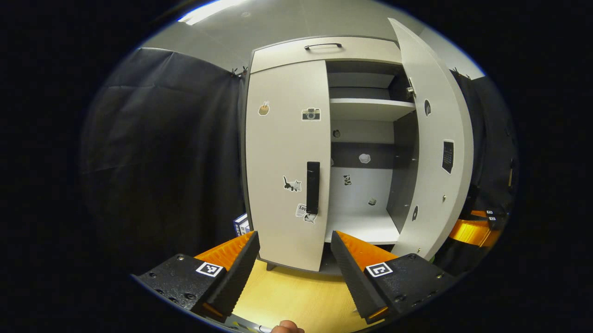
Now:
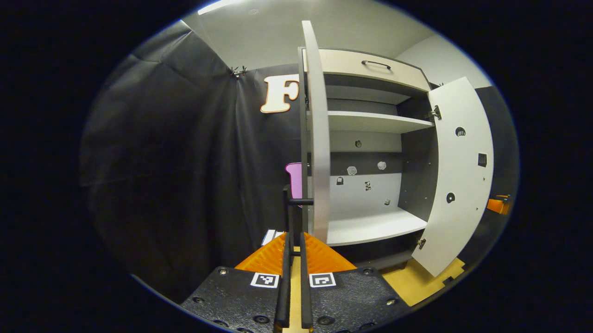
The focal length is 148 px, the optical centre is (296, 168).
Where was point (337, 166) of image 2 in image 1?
hidden
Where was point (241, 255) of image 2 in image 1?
hidden
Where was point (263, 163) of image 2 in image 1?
hidden
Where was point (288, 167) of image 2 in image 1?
hidden
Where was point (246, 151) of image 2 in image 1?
hidden
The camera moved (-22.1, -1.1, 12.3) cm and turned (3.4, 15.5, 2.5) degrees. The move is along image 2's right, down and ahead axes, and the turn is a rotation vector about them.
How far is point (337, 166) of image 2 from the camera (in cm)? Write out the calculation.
In image 1: hidden, so can't triangulate
Estimated depth ≈ 62.9 cm
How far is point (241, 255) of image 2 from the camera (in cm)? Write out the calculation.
In image 1: hidden, so can't triangulate
Estimated depth ≈ 74.2 cm
